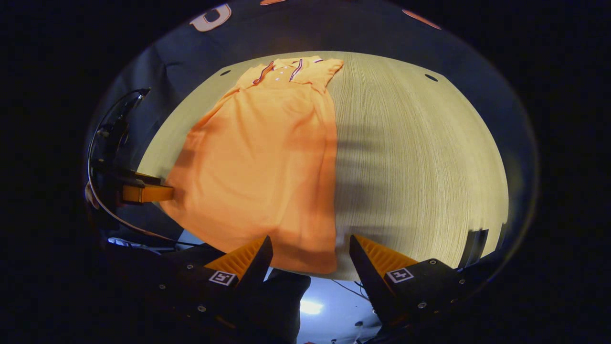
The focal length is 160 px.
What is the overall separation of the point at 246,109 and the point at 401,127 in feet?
0.927

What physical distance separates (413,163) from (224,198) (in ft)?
0.876

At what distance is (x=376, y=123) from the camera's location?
0.208 metres

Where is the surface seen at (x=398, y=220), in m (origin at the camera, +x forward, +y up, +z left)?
(0.149, -0.060, -0.108)

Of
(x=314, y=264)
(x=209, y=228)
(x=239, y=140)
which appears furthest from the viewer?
(x=239, y=140)

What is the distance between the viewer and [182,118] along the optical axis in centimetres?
32.2

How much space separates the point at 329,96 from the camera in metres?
0.244

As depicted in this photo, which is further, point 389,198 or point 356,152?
point 356,152

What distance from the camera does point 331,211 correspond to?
165mm

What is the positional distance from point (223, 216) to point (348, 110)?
0.869ft

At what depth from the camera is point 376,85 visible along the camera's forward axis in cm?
25.7

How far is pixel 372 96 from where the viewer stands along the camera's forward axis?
0.240 meters

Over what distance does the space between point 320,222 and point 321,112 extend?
0.604ft

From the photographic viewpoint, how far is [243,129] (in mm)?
234

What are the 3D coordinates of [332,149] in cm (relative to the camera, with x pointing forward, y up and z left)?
(19.6, 3.9, -3.5)

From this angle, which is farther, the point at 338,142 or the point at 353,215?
the point at 338,142

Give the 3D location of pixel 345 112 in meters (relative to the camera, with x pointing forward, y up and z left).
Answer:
(0.227, 0.118, -0.064)

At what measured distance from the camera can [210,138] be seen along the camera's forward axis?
0.783 feet

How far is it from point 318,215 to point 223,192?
136 mm

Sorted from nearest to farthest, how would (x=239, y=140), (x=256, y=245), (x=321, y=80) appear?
(x=256, y=245) → (x=239, y=140) → (x=321, y=80)

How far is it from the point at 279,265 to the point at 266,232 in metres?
0.048

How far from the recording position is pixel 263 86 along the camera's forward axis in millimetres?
292
